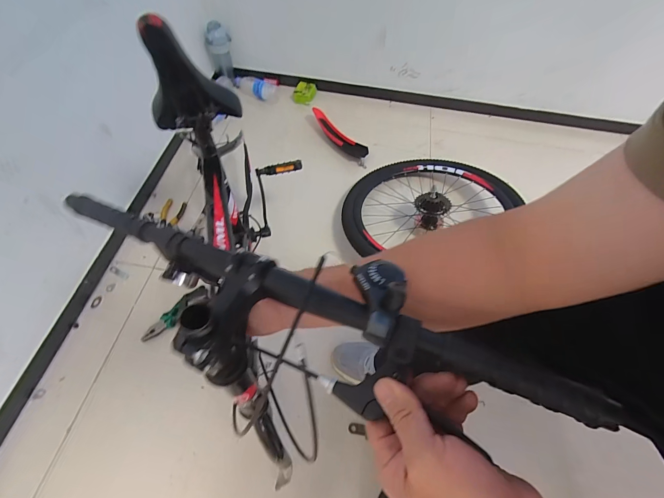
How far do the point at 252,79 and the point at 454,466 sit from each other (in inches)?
52.69

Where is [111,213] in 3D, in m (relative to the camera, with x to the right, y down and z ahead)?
(-0.250, -0.040, 0.354)

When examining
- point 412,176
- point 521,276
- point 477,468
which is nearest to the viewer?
point 477,468

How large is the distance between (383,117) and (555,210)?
1.175 m

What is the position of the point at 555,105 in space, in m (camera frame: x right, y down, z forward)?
(0.878, -0.564, 1.228)

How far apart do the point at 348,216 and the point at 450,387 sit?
756 mm

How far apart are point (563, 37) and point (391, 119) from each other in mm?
630

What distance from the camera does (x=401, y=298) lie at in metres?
0.239

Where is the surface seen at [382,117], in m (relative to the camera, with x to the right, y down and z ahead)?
(0.210, -0.549, 1.305)

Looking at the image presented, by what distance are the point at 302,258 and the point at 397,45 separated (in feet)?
2.781

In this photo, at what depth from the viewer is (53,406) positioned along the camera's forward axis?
70.6 cm

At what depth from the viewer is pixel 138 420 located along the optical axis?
681 millimetres

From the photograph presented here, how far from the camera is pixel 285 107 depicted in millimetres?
1227

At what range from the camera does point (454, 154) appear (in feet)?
4.042

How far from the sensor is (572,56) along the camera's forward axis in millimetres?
1170

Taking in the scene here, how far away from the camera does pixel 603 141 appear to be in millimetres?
1150

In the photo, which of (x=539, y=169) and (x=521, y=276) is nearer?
(x=521, y=276)

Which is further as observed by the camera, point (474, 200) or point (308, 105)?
point (308, 105)

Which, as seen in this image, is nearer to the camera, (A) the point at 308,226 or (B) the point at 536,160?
(A) the point at 308,226

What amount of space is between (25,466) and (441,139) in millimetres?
1499

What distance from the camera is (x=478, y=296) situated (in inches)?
11.26

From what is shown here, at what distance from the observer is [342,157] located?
3.713 ft

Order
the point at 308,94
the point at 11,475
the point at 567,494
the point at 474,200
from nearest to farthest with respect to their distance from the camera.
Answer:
the point at 11,475 → the point at 567,494 → the point at 474,200 → the point at 308,94
